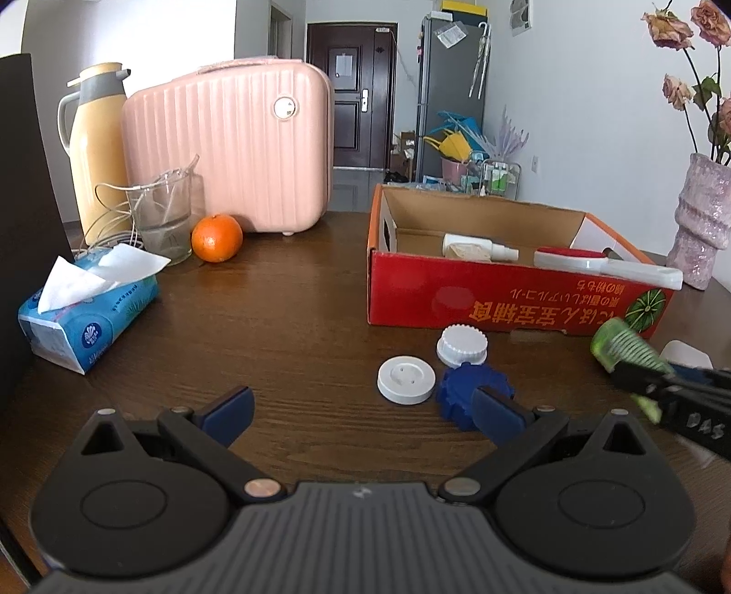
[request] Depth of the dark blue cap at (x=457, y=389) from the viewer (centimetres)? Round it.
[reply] About 21 centimeters
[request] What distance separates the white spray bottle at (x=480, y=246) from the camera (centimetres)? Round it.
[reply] About 37 centimeters
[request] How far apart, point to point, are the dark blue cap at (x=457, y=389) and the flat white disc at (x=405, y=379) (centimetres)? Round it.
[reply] About 4 centimeters
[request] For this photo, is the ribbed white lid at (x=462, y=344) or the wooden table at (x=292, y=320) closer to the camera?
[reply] The ribbed white lid
